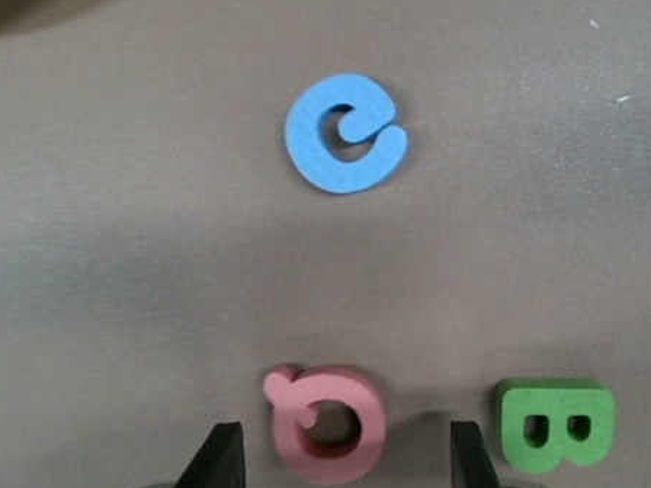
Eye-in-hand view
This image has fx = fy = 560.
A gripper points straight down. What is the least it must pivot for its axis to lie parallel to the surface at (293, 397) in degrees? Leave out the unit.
88
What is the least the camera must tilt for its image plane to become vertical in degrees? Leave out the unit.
81
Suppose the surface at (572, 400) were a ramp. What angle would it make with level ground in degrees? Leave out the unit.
7
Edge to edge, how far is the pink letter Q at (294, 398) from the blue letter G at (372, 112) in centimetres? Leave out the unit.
4.9
